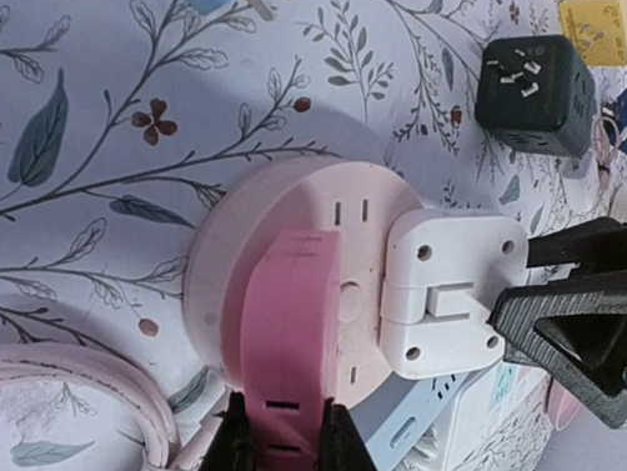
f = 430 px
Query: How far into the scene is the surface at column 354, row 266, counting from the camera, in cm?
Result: 14.6
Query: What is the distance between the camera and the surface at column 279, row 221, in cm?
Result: 12.5
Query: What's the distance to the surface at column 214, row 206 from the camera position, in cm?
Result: 14.3
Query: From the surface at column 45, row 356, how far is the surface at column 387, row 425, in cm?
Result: 15.3
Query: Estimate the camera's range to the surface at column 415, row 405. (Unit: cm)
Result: 20.3
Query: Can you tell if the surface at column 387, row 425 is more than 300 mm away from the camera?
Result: No
